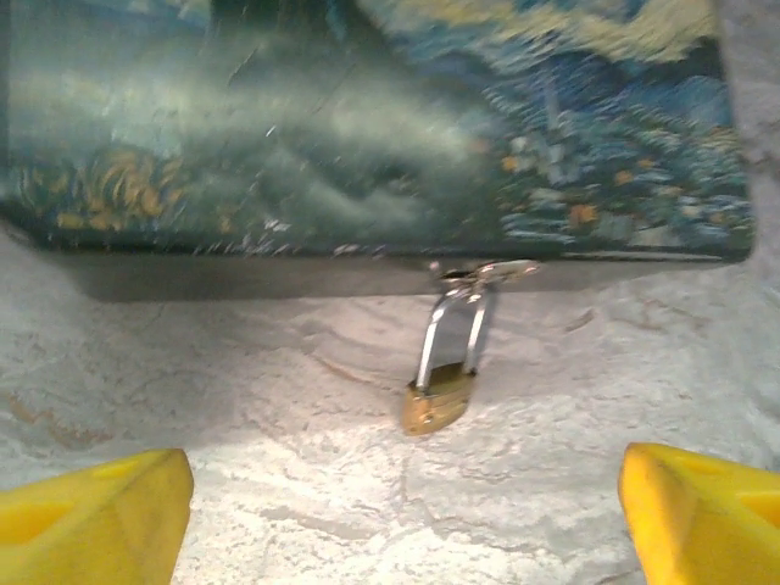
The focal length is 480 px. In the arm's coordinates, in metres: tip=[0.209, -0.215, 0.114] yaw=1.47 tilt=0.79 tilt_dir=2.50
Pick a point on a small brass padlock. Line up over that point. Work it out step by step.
Small brass padlock: pixel (440, 393)
Spot straight below the gripper: (279, 434)
Error right in the image ≈ 0.055 m
Error up in the image ≈ 0.016 m
Image right, in the arm's axes = (cos(yaw), sin(yaw)) = (cos(1.47), sin(1.47)) = (0.101, 0.995)
Image up, in the arm's axes = (-sin(yaw), cos(yaw)) = (-0.995, 0.101)
Move = error right * image right + error up * image up = 0.055 * (0.101, 0.995) + 0.016 * (-0.995, 0.101) = (-0.010, 0.056) m
Target = tip + move = (0.209, -0.215) + (-0.010, 0.056) = (0.199, -0.159) m
Length of the move = sqrt((-0.010)^2 + 0.056^2) = 0.057 m
Lined up before the move (within 0.02 m)? 0.057 >= 0.02, so no
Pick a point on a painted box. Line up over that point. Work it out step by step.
Painted box: pixel (239, 145)
Spot straight below the gripper: (279, 434)
Error right in the image ≈ -0.033 m
Error up in the image ≈ 0.067 m
Image right, in the arm's axes = (cos(yaw), sin(yaw)) = (cos(1.47), sin(1.47)) = (0.101, 0.995)
Image up, in the arm's axes = (-sin(yaw), cos(yaw)) = (-0.995, 0.101)
Move = error right * image right + error up * image up = -0.033 * (0.101, 0.995) + 0.067 * (-0.995, 0.101) = (-0.070, -0.026) m
Target = tip + move = (0.209, -0.215) + (-0.070, -0.026) = (0.139, -0.241) m
Length of the move = sqrt((-0.070)^2 + (-0.026)^2) = 0.075 m
Lined up before the move (within 0.02 m)? 0.075 >= 0.02, so no
